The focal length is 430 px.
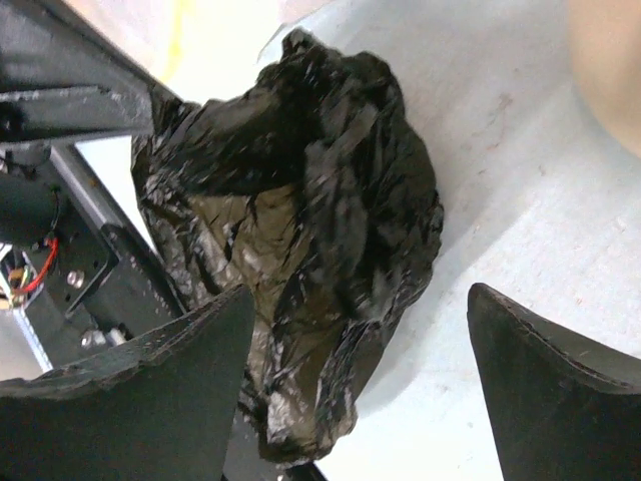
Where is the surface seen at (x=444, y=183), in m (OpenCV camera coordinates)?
(0.085, -0.039, 0.290)

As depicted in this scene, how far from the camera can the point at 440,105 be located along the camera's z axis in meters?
0.303

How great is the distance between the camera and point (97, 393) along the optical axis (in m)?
0.064

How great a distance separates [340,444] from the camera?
0.287m

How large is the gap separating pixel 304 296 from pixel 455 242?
121mm

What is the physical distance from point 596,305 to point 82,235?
0.414 metres

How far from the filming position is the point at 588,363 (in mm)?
75

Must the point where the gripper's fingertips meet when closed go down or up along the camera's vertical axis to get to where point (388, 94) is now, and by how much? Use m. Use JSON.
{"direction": "up", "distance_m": 0.087}

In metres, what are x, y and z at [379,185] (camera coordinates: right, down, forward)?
(0.026, -0.024, 0.186)

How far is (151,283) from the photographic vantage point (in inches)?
14.87

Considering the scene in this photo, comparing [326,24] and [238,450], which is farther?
[326,24]

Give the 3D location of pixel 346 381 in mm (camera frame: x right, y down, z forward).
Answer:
(14, 77, 236)

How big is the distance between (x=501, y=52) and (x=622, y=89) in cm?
11.0

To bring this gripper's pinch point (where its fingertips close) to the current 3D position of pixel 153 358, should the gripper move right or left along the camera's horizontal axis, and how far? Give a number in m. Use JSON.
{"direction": "left", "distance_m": 0.044}

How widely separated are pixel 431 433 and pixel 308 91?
0.696 ft

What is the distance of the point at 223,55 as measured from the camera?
1.309ft

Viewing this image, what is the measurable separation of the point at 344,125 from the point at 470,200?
144mm

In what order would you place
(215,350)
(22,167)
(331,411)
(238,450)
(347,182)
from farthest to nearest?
(22,167), (238,450), (331,411), (347,182), (215,350)

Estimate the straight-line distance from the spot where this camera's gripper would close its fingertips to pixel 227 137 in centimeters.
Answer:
8.1

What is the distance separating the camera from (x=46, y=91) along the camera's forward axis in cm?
20.2

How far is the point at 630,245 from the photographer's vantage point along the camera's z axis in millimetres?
236

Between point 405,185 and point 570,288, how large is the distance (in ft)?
0.423

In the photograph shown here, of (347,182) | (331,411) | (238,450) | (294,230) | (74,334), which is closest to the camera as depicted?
(347,182)

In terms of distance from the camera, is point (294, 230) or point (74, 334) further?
point (74, 334)

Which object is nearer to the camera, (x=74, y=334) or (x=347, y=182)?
(x=347, y=182)

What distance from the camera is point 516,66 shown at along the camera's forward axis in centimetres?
28.5

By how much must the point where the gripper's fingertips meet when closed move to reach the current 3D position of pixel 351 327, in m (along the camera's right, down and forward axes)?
(0.004, 0.027, 0.070)
